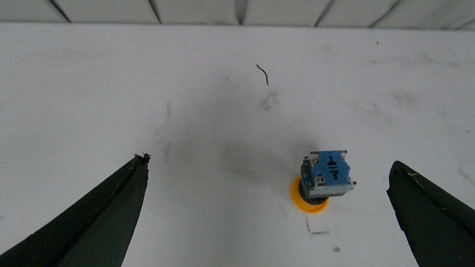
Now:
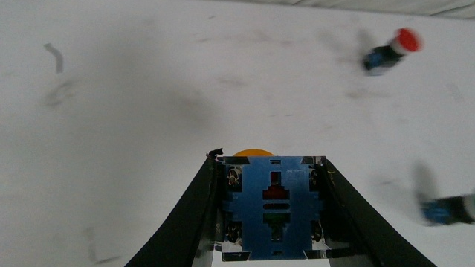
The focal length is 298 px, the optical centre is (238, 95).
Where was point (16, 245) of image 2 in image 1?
[255, 208]
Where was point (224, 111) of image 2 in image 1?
[401, 122]
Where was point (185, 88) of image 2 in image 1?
[364, 101]
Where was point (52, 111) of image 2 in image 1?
[266, 112]
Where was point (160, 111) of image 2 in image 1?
[346, 119]
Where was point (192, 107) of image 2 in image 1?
[372, 117]
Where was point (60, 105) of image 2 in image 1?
[271, 109]
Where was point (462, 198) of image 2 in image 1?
out of view
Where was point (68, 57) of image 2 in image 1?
[271, 74]
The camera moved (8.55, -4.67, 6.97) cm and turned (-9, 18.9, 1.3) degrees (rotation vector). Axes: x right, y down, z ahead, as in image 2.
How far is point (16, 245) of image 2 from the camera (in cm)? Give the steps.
Same point in image 1: (255, 208)
Lens distortion: small
Corrected for the turn = (255, 208) rotated by (9, -18.9, -1.3) degrees = (158, 160)
Disparity in x = 158 − 16 = 142 px
Pixels from centre = 158 − 238 = -80 px
Depth = (focal length × move right − pixels from centre × move ahead) ÷ disparity = (298 × 8.55 − (-80) × 6.97) ÷ 142 = (2547.9 − (-557.6)) ÷ 142 = 3105.5 ÷ 142 = 21.9 cm
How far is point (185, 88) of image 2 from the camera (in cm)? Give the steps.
Same point in image 1: (364, 101)
Lens distortion: small
Corrected for the turn = (364, 101) rotated by (9, -18.9, -1.3) degrees = (259, 53)
Disparity in x = 259 − 185 = 74 px
Pixels from centre = 259 − 238 = 21 px
Depth = (focal length × move right − pixels from centre × move ahead) ÷ disparity = (298 × 8.55 − 21 × 6.97) ÷ 74 = (2547.9 − 146.37) ÷ 74 = 2401.53 ÷ 74 = 32.5 cm
